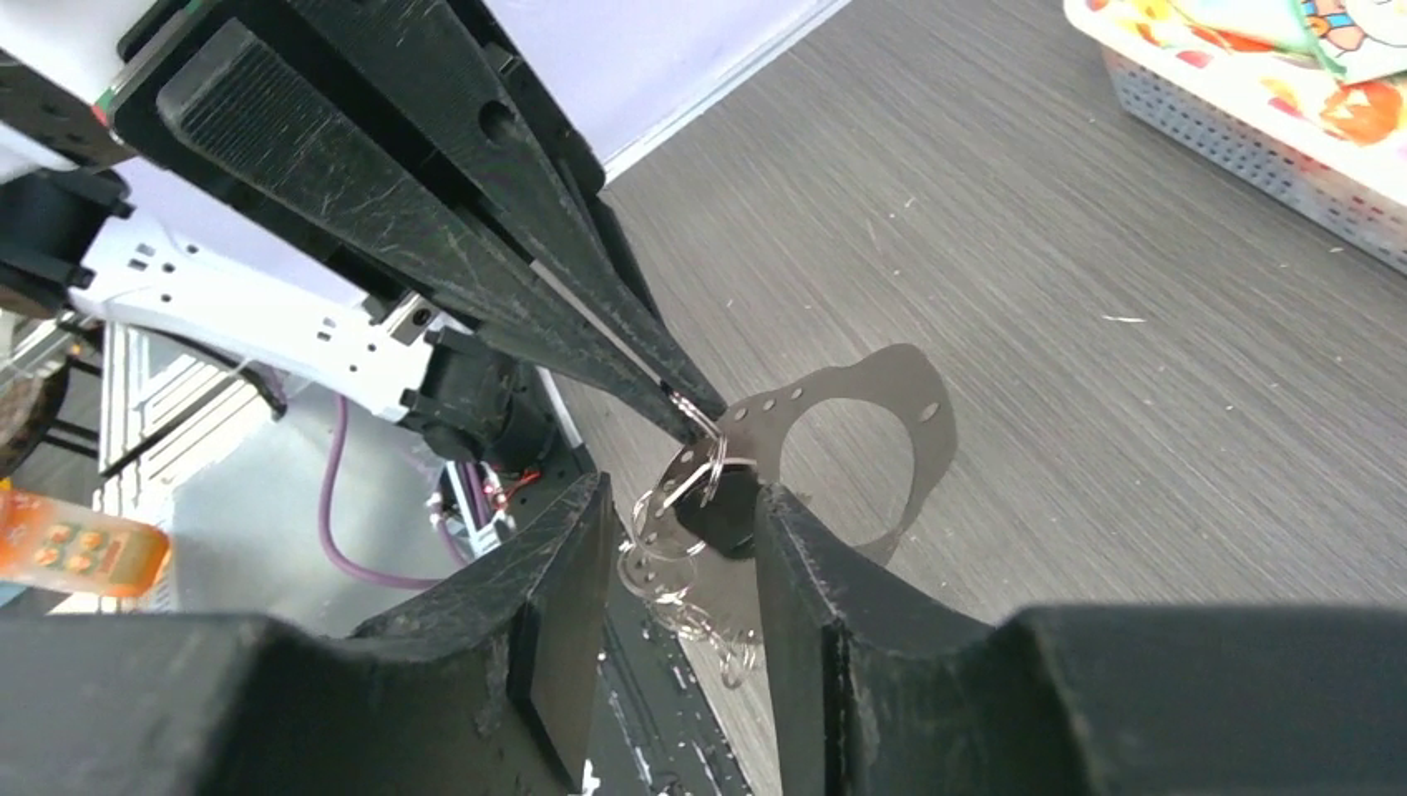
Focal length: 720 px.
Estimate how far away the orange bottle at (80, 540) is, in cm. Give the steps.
True size ≈ 8.0 cm
Opposite edges: (70, 593), (87, 510)
Size in pixels = √((87 - 70)² + (593 - 510)²) = 85 px
Depth = focal length · true size / size in pixels = 720 · 8.0 / 85 = 67.8 cm
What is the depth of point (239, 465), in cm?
78.3
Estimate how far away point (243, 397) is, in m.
0.832
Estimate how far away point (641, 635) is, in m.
0.519
